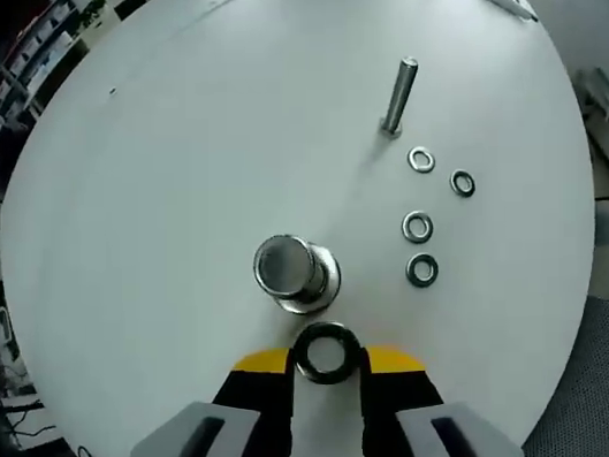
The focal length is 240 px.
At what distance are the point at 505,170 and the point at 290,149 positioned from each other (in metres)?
0.16

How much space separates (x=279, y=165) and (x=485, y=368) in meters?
0.19

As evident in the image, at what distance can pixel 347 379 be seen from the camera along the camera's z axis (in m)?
0.12

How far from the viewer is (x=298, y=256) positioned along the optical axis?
2.83 inches

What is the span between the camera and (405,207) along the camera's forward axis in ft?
0.45

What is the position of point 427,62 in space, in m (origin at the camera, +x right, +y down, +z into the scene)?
(0.113, -0.162, 0.171)

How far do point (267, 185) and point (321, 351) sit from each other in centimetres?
10.3

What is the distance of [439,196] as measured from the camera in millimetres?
137

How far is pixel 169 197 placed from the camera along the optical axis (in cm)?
15.7

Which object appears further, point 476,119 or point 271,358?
point 476,119

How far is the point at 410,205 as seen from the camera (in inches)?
5.41

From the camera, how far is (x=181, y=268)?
0.14 m

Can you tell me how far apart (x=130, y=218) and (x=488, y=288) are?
10.32 inches

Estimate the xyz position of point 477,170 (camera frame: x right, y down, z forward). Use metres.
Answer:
(0.122, -0.043, 0.139)

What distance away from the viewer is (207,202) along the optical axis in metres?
0.15

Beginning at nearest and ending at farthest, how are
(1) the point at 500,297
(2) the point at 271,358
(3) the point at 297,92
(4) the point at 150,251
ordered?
(2) the point at 271,358 < (1) the point at 500,297 < (4) the point at 150,251 < (3) the point at 297,92

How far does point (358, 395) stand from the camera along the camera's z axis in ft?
0.37

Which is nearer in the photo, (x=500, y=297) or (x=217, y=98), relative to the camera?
(x=500, y=297)

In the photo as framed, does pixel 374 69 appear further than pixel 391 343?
Yes

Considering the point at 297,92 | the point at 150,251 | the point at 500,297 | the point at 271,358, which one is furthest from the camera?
the point at 297,92

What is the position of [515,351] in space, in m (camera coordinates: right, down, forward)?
(0.143, 0.083, 0.103)

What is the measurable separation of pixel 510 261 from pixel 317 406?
0.16 metres

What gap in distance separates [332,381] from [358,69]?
22.9cm
